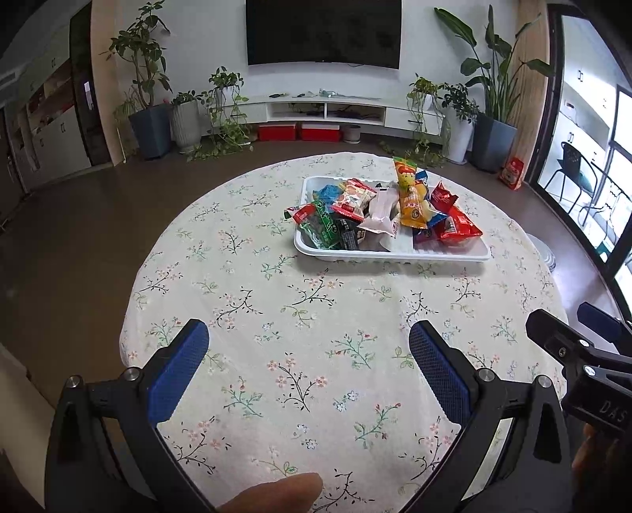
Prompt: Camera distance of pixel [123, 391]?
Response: The depth is 4.9 centimetres.

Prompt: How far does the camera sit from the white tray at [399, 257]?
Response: The camera is 27.0 centimetres from the white tray at [399, 257].

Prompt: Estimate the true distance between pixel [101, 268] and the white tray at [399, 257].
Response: The distance is about 149.9 centimetres.

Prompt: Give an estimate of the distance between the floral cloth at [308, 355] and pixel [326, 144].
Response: 216.1 centimetres or so.

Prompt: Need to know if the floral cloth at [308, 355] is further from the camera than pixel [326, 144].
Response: nope

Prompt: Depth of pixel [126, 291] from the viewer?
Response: The camera is 91.9 centimetres from pixel [126, 291].

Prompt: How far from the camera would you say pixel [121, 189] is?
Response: 173.2 centimetres.

